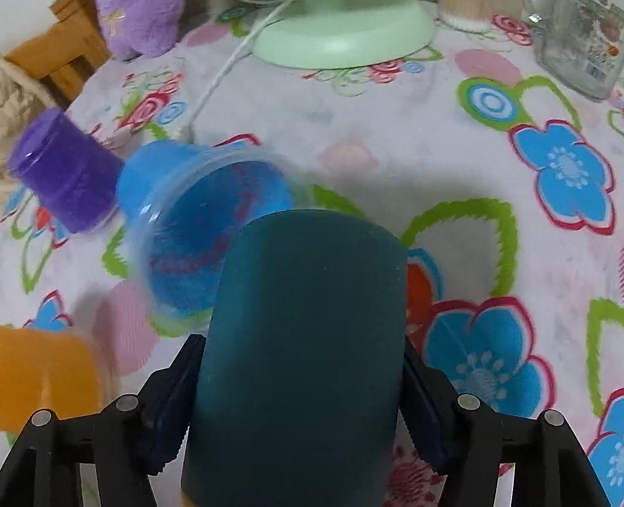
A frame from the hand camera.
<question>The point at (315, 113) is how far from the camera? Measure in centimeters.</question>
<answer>19.0 cm or so.</answer>
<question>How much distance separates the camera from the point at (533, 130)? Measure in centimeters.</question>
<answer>Roughly 15.7 cm.</answer>
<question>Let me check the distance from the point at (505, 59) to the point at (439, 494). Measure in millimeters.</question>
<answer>Around 301 mm.</answer>
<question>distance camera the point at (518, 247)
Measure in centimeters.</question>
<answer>That's 13.1 cm.</answer>
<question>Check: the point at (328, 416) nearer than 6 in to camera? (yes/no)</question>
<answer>Yes</answer>
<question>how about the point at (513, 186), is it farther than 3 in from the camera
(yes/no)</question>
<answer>Yes</answer>
